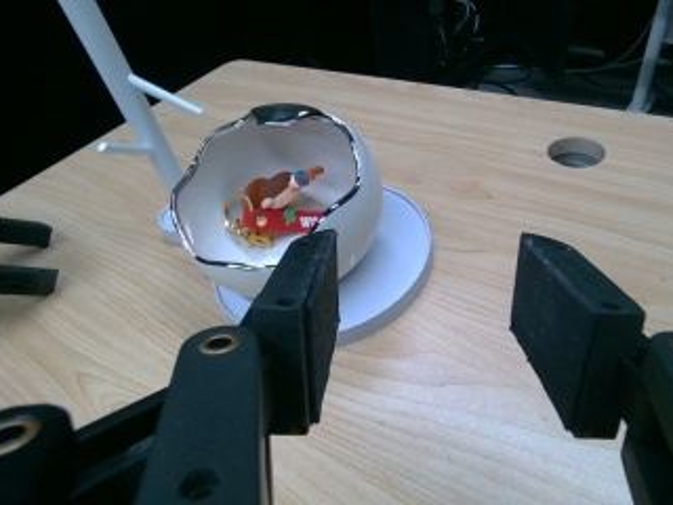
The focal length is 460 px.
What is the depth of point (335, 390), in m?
0.28
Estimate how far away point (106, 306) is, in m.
0.36
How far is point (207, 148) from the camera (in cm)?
31.8
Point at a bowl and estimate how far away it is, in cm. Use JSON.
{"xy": [291, 152], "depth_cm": 33.5}
